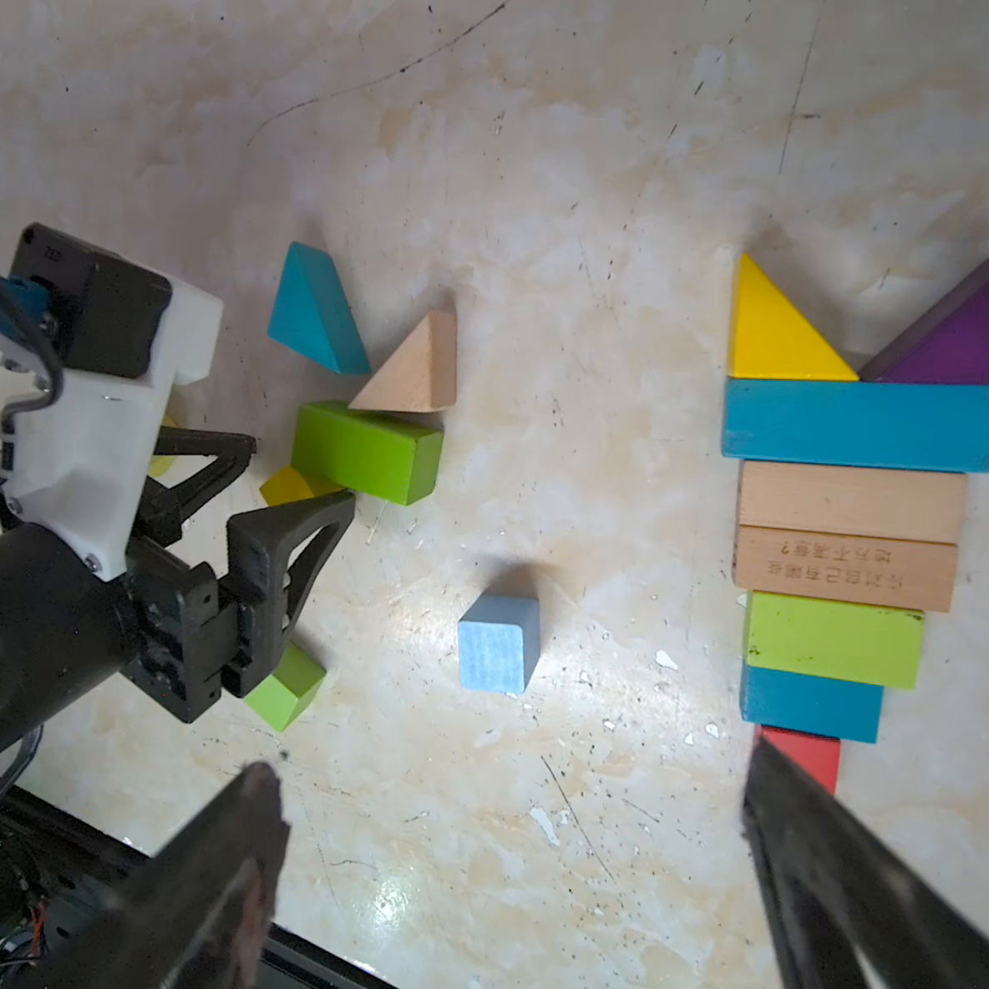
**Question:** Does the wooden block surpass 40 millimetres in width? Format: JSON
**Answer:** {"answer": false}

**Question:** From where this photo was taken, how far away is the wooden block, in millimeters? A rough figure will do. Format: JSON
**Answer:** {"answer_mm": 214}

